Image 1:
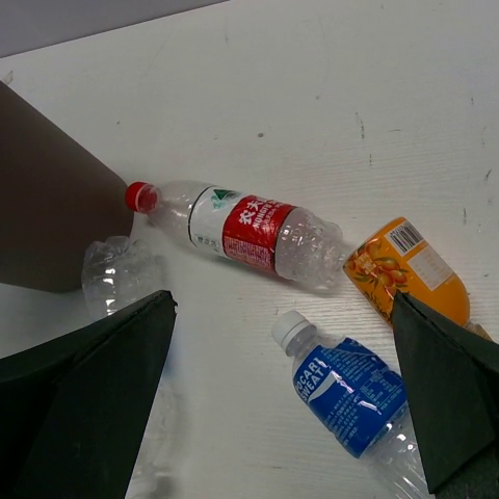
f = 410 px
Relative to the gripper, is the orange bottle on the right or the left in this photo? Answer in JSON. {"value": "right"}
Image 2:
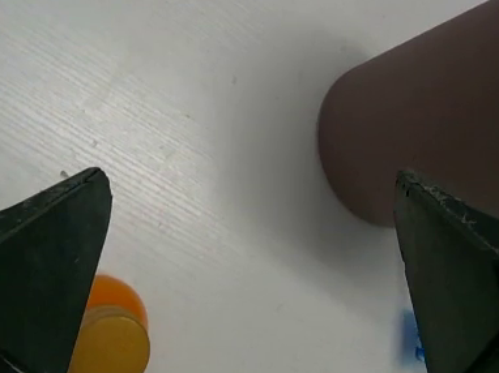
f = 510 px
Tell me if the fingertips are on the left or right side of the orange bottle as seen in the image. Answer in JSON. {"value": "right"}
